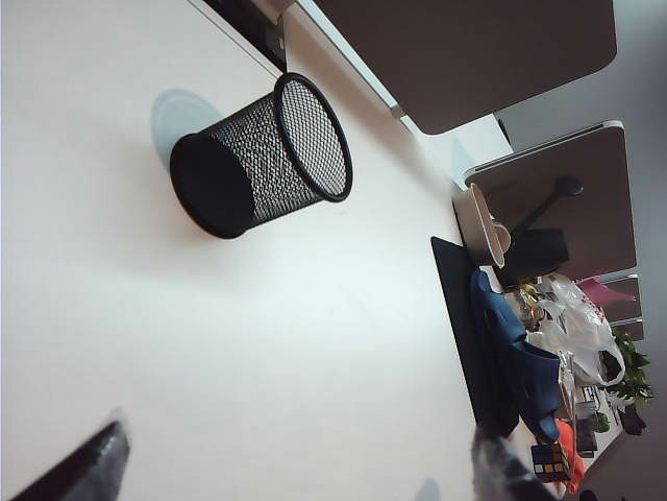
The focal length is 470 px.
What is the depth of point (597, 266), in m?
1.763
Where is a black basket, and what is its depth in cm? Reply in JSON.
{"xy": [274, 159], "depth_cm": 29.5}
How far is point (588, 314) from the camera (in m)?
1.647
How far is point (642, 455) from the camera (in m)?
3.623
